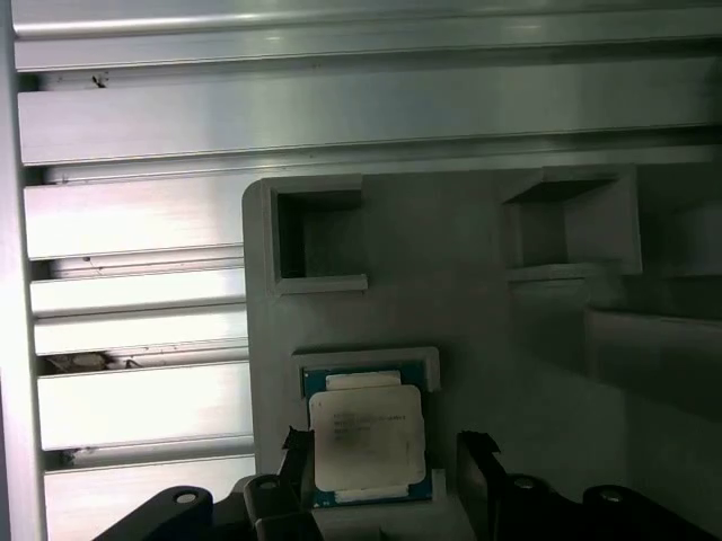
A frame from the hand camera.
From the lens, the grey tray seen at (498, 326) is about 18.6 cm away.
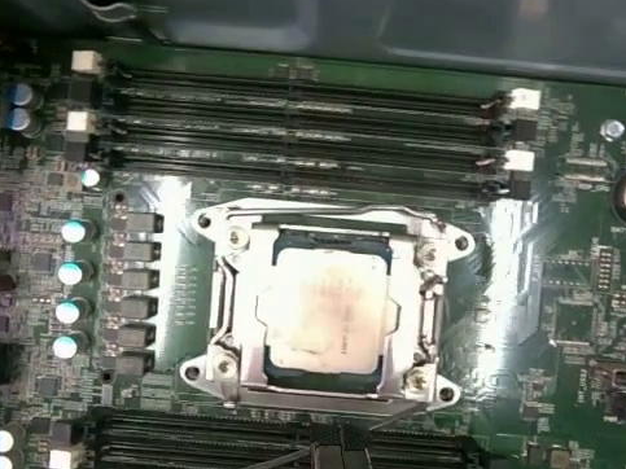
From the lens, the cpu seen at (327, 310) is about 18.4 cm away.
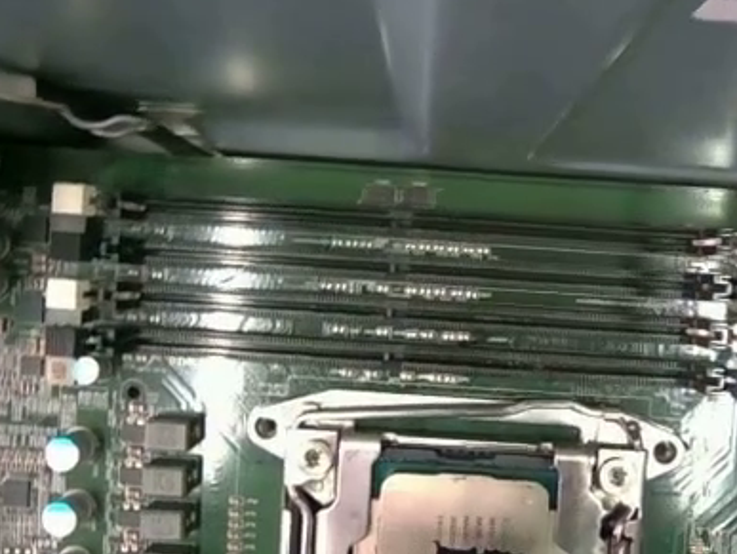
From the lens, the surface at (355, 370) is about 18.0 cm away.
